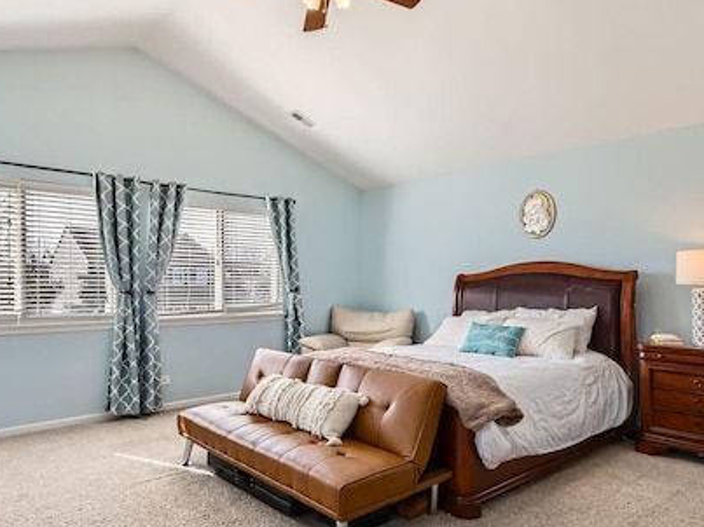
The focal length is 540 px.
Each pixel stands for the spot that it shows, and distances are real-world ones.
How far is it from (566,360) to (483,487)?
1.52 meters

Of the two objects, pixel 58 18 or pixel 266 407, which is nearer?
pixel 266 407

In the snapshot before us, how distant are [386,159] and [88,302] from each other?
3.43 m

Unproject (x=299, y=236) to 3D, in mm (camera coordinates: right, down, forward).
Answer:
(-630, -306, 6290)

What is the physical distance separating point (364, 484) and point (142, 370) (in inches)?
127

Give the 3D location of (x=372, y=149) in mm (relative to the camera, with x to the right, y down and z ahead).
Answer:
(206, -1218, 5904)

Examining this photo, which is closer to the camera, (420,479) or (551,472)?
(420,479)

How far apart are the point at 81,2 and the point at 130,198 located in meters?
1.60

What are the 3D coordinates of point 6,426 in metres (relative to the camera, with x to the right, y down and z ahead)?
(-2.84, 1.34, 4.12)

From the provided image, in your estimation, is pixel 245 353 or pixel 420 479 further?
pixel 245 353

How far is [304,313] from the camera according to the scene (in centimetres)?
627

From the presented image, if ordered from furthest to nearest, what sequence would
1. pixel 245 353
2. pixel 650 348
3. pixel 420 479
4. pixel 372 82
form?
pixel 245 353
pixel 372 82
pixel 650 348
pixel 420 479

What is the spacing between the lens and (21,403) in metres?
4.21

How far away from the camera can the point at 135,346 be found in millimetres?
4748

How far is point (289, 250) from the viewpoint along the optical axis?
239 inches

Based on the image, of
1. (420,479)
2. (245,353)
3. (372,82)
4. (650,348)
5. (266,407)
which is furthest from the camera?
(245,353)

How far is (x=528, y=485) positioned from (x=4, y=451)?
372 centimetres

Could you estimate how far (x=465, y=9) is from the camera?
3823 mm

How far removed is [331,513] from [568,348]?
8.47 ft

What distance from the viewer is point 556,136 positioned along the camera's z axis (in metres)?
4.98

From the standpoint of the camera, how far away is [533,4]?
3.66 m

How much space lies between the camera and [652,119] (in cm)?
448

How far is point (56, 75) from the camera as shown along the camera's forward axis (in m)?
4.57
